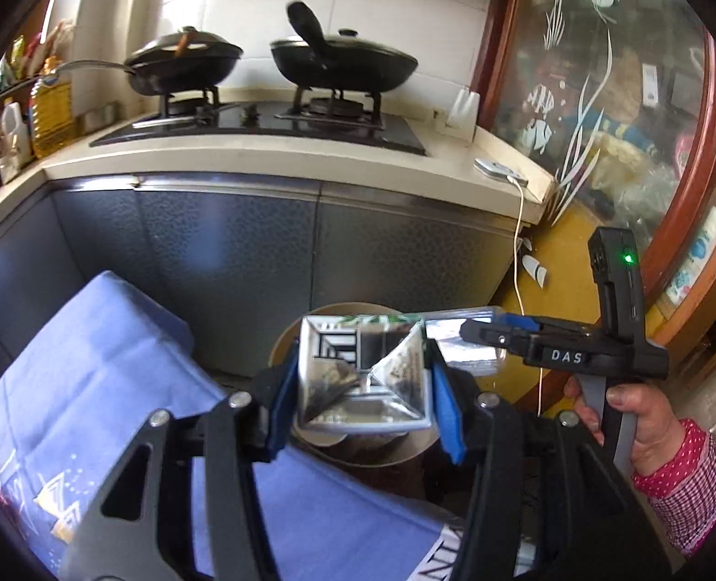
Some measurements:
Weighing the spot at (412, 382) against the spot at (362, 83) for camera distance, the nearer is the spot at (412, 382).
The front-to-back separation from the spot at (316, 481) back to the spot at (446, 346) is 5.6cm.
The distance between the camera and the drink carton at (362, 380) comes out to 9.8cm.
